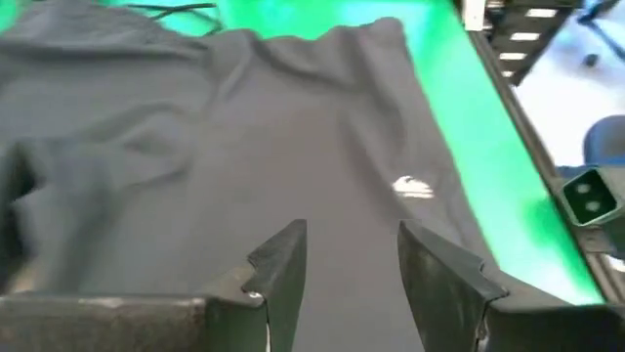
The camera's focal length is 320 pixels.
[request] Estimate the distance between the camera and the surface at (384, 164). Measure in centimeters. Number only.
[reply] 33.1
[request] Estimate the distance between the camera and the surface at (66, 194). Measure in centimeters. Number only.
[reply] 29.0
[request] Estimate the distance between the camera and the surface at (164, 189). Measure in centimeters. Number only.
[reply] 30.0
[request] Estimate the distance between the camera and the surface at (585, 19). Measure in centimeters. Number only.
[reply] 191.5
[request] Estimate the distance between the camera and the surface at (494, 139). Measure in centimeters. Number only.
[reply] 36.3
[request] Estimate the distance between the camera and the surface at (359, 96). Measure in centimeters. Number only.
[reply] 38.7
